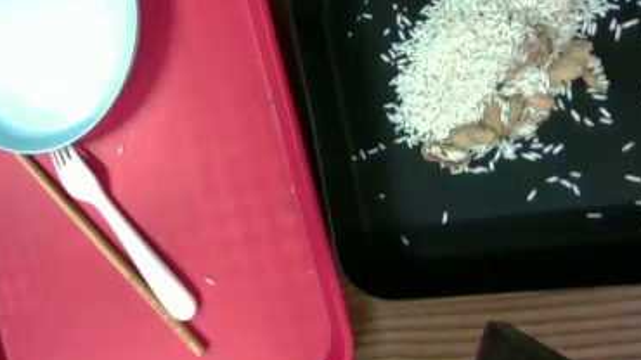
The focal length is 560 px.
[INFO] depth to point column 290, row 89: 33.2cm
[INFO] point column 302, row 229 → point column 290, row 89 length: 8.7cm
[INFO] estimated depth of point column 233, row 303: 37.1cm
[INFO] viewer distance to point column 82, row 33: 35.7cm
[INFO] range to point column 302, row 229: 35.2cm
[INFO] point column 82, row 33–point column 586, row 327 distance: 34.9cm
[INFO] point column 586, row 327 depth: 32.9cm
